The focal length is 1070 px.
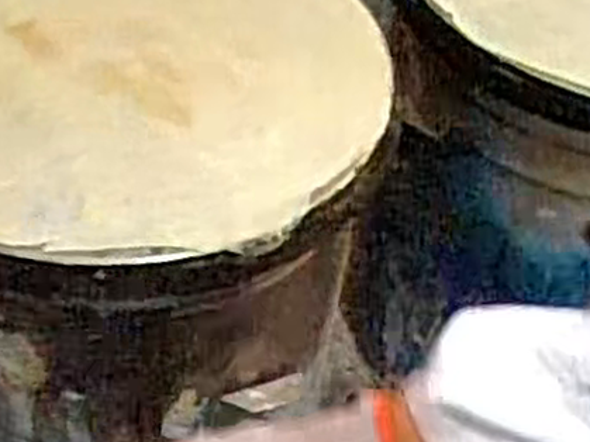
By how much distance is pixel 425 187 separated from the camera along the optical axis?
37.48 inches

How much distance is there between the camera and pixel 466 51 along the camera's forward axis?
0.80 m

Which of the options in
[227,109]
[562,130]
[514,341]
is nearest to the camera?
[514,341]

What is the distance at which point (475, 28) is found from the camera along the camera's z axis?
0.81 metres

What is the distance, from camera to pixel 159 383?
0.76 meters

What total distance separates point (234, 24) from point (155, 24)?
0.195 feet

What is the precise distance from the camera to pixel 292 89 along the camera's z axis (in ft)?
2.47

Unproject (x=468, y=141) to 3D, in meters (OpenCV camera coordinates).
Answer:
(0.139, -0.064, 0.872)

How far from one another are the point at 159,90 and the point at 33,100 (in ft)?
0.28

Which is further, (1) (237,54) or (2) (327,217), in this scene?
(1) (237,54)

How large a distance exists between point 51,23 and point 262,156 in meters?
0.19

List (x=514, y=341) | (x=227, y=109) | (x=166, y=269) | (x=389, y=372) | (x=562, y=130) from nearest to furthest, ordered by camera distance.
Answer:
(x=514, y=341) → (x=166, y=269) → (x=227, y=109) → (x=562, y=130) → (x=389, y=372)

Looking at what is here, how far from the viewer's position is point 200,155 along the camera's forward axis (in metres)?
0.69

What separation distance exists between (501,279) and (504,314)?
0.52 meters

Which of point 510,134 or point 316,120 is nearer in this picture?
point 316,120

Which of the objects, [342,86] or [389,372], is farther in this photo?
[389,372]

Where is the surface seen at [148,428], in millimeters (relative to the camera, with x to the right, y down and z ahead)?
(-109, 155, 792)

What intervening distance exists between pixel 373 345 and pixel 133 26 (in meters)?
0.50

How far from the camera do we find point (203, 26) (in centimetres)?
76.9

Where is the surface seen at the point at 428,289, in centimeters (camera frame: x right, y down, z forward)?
(12.7, 6.5, 102.7)

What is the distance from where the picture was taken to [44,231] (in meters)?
0.62

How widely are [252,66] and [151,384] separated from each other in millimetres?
238

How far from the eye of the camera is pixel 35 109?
70.3 centimetres
